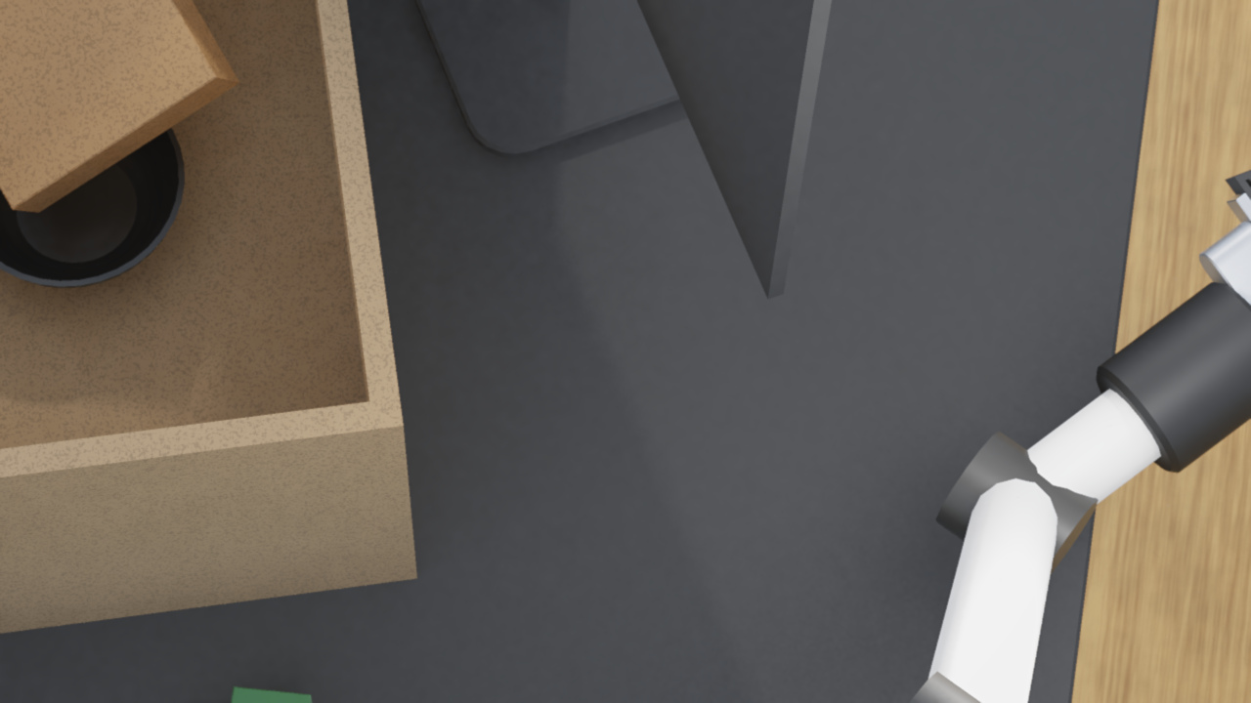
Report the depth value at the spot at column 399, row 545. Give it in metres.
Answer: 1.84
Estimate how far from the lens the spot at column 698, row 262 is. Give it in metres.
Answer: 1.95
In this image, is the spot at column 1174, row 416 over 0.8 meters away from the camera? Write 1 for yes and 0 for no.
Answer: 1
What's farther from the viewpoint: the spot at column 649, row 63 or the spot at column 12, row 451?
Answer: spot at column 649, row 63
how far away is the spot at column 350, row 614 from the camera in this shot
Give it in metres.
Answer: 1.88
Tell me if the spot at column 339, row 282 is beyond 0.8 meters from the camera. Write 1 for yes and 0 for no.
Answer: 1
